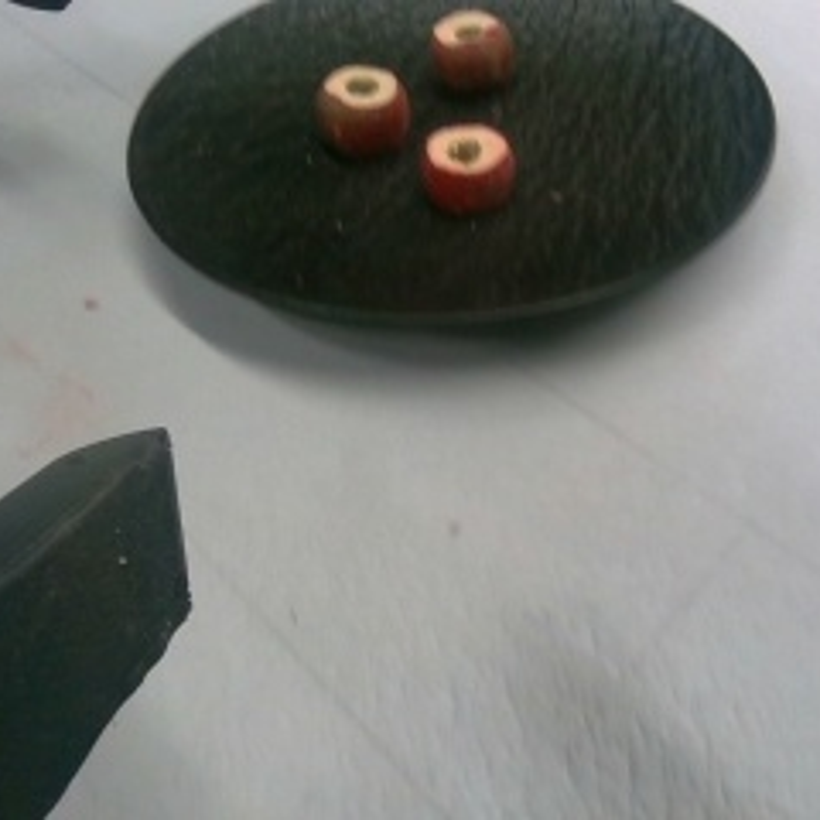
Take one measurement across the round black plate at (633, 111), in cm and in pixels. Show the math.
Physical span ≈ 19.4 cm
Edge pixels: (131, 162), (767, 162)
Span in the image = 767 − 131 = 636 px
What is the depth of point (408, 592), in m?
0.167
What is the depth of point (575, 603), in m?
0.164
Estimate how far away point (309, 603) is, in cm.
16.6
